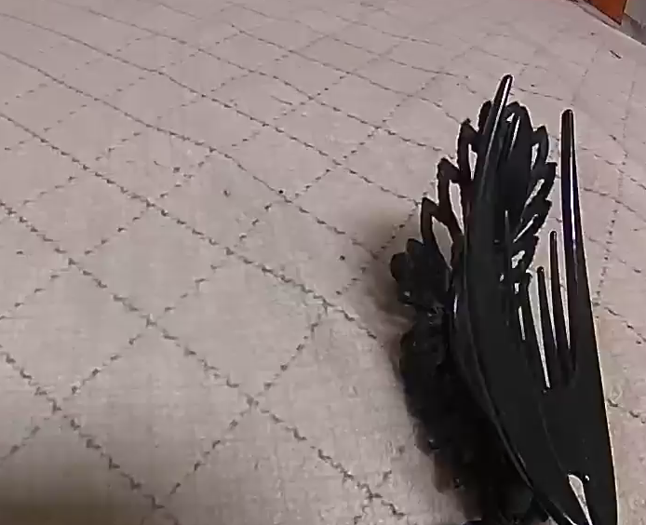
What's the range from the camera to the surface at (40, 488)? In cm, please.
9.9 centimeters

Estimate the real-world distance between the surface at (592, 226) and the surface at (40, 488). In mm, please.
199 millimeters

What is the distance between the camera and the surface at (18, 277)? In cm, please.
14.2 centimeters

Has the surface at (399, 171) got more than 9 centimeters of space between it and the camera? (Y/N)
Y

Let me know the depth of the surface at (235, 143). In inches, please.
8.0 inches

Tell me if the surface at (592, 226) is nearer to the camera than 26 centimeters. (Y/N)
Y

